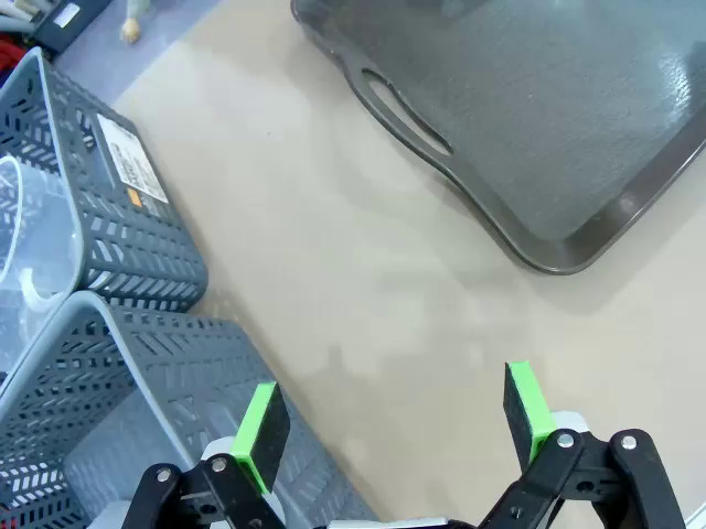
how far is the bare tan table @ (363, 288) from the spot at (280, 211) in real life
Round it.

8 cm

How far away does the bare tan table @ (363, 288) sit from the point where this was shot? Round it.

25 cm

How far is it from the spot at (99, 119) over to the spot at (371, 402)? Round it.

29 cm

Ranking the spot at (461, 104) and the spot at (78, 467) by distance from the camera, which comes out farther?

the spot at (78, 467)

